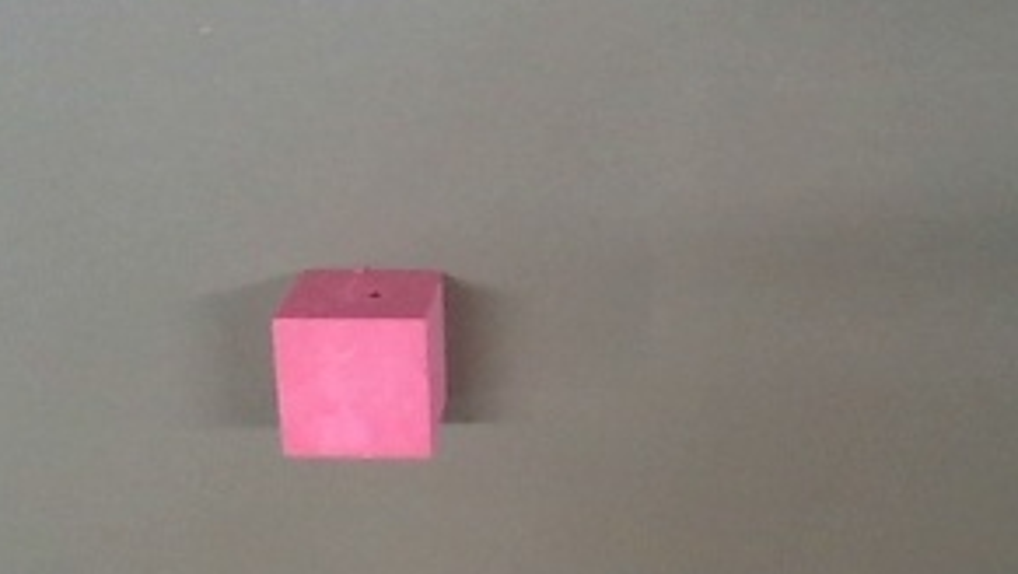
For my lab report, what is the width of the red-pink cube? A rough figure will do.
about 6 cm
Tell me the distance from the viewpoint to the red-pink cube. A rough figure will do.
about 52 cm
